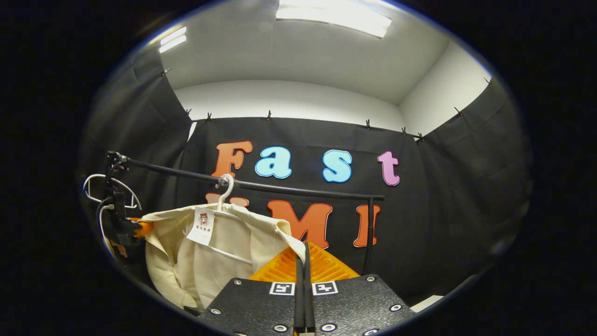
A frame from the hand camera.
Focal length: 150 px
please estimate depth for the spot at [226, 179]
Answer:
The depth is 32.2 cm.
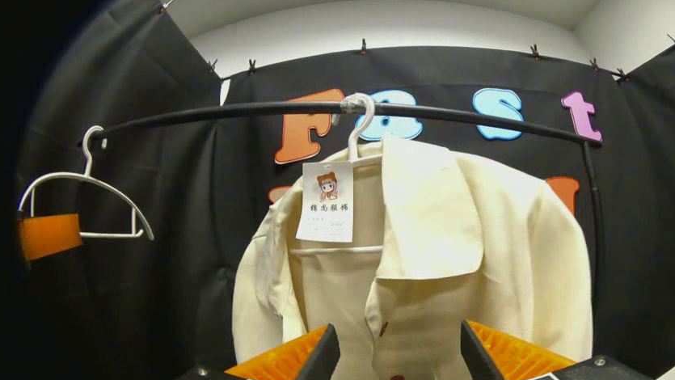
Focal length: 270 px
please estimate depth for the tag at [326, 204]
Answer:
The depth is 27.8 cm.
